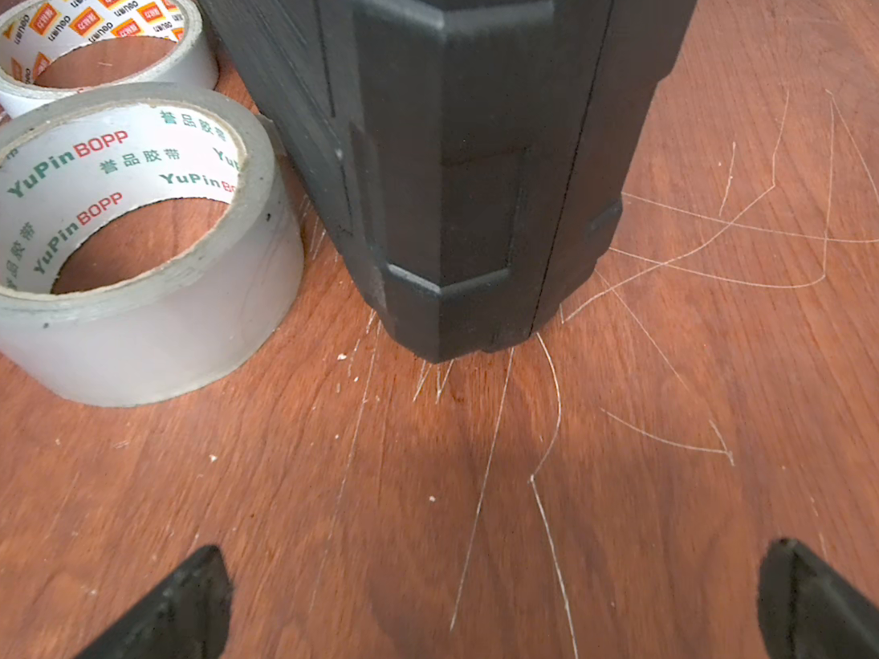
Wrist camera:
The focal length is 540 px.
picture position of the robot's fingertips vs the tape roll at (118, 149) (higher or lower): Lower.
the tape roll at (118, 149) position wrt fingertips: Left: 14.0 centimeters, then up: 3.7 centimeters, then forward: 12.7 centimeters.
